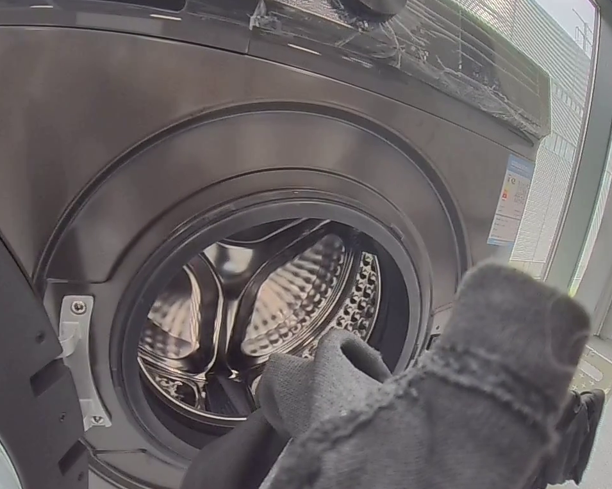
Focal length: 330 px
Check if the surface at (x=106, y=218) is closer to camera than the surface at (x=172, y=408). yes
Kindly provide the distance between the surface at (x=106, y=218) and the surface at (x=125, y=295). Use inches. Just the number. 2.4
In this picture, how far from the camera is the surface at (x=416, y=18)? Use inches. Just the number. 9.8
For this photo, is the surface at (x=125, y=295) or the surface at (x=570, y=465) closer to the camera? surface at (x=125, y=295)
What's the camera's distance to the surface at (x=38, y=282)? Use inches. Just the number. 8.0
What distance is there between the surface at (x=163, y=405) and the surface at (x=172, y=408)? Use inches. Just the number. 0.7
